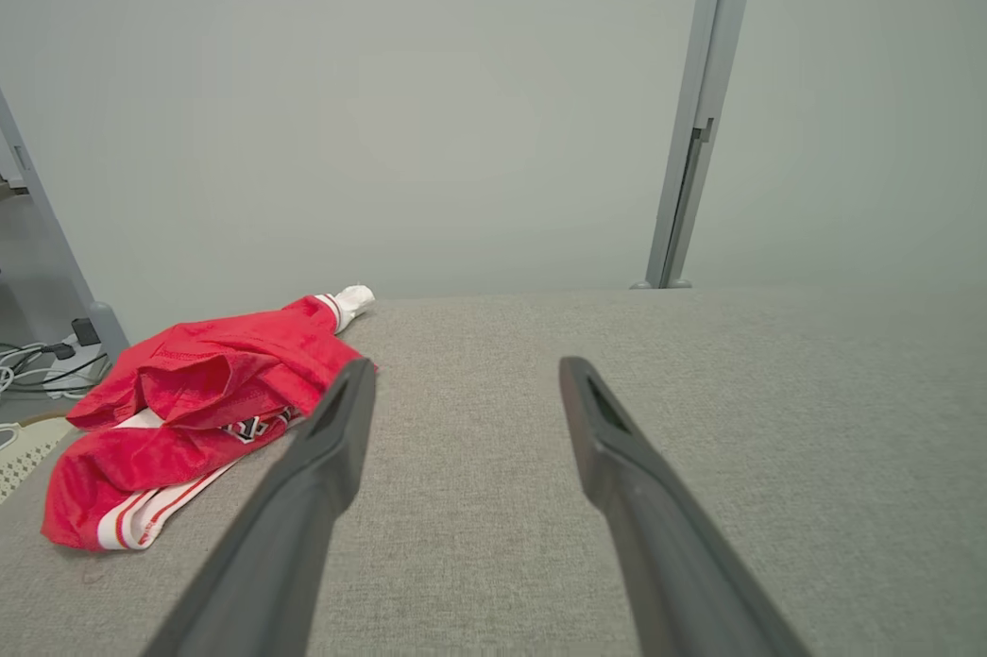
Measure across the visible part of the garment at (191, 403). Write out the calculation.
True span: about 25.9 cm
Opposite edges: (43, 525), (324, 295)
Apparent span = sqrt((324 - 43)^2 + (525 - 295)^2) = 363 px
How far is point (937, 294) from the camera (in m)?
0.49
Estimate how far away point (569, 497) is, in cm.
26.6
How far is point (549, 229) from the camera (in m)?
0.76
